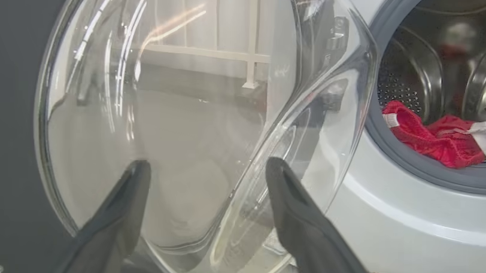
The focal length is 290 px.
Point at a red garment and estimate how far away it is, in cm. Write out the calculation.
Pixel: (442, 140)
Edges: (388, 124), (480, 149)
Apparent size = sqrt((480 - 388)^2 + (149 - 124)^2) = 95 px
True size: about 14.3 cm
Depth = focal length * true size / apparent size = 290 * 14.3 / 95 = 43.7 cm
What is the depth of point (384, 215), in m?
0.481
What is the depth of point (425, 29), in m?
0.638
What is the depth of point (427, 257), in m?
0.472
